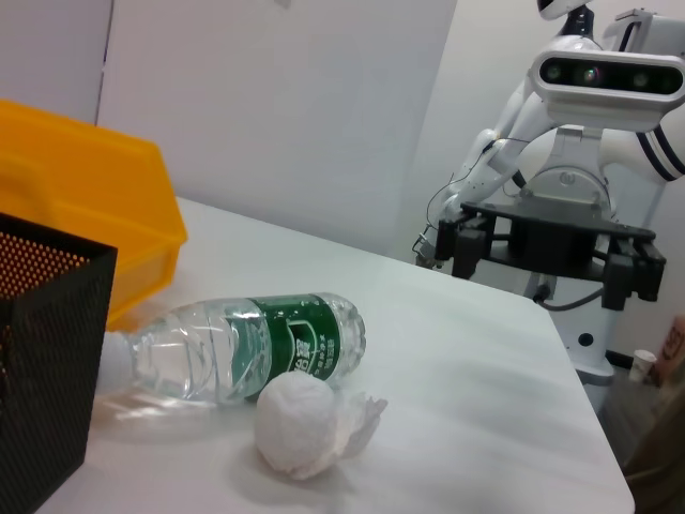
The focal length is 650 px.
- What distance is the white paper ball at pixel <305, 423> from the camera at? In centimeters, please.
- 32.8 cm
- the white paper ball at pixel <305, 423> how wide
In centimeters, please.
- 6.2 cm
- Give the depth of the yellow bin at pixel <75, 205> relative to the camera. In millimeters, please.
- 489 mm
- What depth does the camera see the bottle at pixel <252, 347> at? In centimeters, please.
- 37.7 cm
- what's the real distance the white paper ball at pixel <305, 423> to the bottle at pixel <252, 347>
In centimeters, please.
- 6.7 cm
